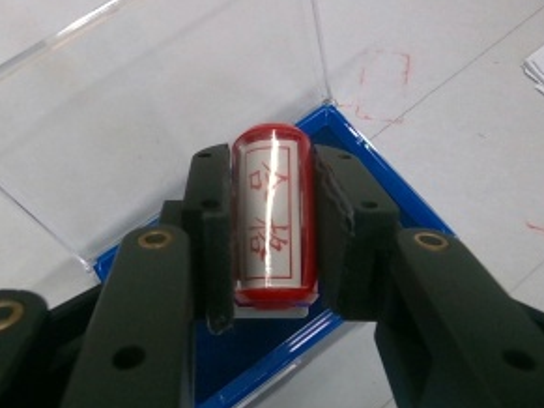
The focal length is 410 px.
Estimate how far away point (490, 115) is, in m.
0.201
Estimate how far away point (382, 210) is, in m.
0.082
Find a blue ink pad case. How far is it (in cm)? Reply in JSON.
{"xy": [410, 197], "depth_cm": 17.3}
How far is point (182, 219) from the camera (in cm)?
8.6
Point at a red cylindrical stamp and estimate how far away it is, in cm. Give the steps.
Position in the image: (273, 219)
Edges: (270, 124), (276, 311)
Size in pixels = √((276 − 270)² + (311 − 124)²) = 187 px
Real size ≈ 4.9 cm
Depth = focal length × real size ÷ size in pixels = 410 × 4.9 ÷ 187 = 10.7 cm
